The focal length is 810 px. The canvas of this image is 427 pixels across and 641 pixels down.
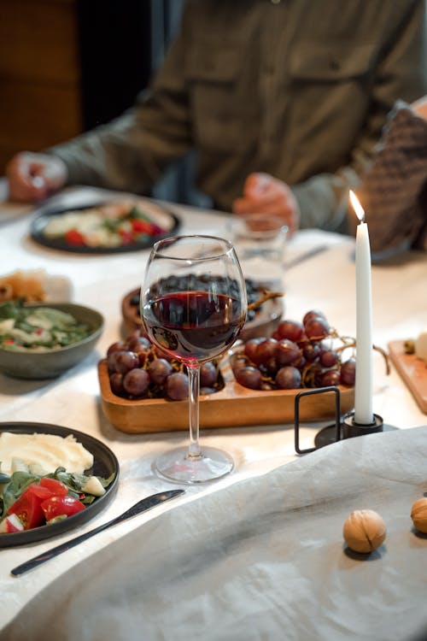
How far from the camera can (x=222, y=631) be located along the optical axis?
642 mm

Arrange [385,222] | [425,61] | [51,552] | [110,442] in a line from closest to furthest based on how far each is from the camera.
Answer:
[51,552] < [110,442] < [385,222] < [425,61]

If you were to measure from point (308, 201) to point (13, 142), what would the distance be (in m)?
2.49

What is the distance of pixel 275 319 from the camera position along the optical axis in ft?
4.03

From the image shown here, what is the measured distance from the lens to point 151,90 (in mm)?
2684

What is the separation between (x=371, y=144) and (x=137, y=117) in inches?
31.9

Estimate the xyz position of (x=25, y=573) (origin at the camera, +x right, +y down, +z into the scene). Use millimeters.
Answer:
(-177, 238, 761)

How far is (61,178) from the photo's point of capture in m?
2.23

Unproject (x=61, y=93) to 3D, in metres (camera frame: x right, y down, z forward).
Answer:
(-0.72, -1.07, 3.82)

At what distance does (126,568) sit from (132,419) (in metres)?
0.33

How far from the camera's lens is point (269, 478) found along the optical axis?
0.80 meters

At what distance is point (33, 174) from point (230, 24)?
851 millimetres

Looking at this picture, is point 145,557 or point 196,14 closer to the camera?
point 145,557

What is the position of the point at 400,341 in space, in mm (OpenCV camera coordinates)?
(288, 32, 1248)

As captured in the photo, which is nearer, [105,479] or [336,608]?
[336,608]

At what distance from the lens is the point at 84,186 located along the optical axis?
2.36 m

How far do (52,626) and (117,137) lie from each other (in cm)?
214

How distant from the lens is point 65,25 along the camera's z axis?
367 cm

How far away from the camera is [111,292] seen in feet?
5.10

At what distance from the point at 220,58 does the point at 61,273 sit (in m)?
1.21

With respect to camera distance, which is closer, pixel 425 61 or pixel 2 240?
pixel 2 240

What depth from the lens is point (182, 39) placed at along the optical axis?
266cm

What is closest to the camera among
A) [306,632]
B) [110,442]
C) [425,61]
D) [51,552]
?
[306,632]
